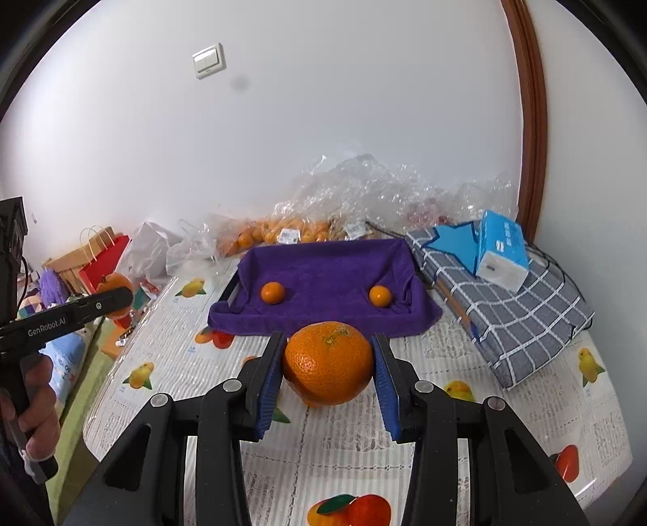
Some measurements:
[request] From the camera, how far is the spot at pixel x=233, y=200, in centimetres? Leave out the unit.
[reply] 64.6
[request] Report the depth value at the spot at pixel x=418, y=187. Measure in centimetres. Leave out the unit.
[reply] 53.3
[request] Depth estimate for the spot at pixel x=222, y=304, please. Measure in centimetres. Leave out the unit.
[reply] 39.6
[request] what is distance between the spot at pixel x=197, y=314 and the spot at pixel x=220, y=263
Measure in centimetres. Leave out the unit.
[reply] 16.8
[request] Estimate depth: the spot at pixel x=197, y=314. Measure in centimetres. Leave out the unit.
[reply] 43.9
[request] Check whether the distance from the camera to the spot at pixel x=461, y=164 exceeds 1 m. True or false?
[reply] false
